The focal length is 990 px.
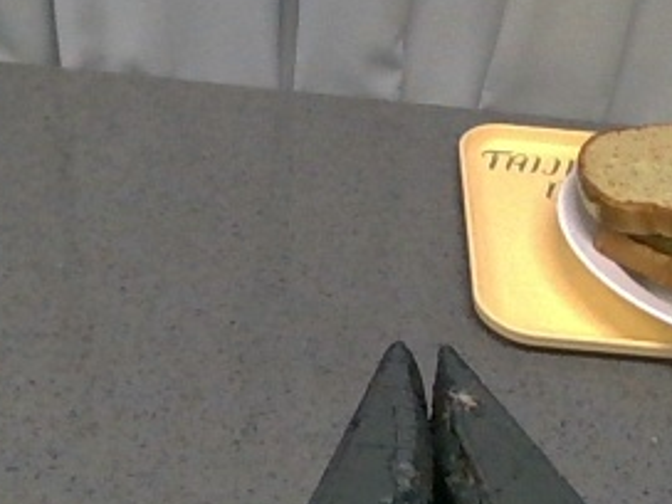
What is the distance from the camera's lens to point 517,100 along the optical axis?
2.428 ft

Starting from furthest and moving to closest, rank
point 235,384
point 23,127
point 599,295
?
point 23,127 > point 599,295 > point 235,384

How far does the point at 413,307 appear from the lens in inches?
21.81

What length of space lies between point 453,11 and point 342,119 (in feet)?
0.369

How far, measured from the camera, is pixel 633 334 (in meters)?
0.545

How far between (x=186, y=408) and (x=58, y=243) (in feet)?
0.522

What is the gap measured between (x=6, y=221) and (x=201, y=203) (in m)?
0.119

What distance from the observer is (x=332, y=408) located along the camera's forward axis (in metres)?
0.485

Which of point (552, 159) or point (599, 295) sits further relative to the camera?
point (552, 159)

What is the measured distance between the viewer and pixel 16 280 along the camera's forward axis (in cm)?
54.6

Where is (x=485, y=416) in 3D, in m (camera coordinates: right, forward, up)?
(0.013, 0.088, -0.014)

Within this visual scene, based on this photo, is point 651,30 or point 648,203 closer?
point 648,203

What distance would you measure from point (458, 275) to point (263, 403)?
0.157 metres

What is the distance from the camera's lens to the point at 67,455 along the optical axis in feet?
1.469

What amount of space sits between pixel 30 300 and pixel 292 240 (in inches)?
6.14

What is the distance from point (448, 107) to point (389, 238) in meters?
0.188

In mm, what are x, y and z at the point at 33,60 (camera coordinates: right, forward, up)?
(-241, 774, 153)

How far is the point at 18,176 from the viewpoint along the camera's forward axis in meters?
0.634

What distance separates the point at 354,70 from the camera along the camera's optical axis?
0.742 metres

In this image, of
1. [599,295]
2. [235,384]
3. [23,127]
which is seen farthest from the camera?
[23,127]

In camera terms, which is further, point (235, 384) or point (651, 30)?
point (651, 30)

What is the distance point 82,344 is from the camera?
20.01 inches

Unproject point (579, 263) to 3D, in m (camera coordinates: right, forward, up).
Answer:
(0.146, 0.597, -0.006)
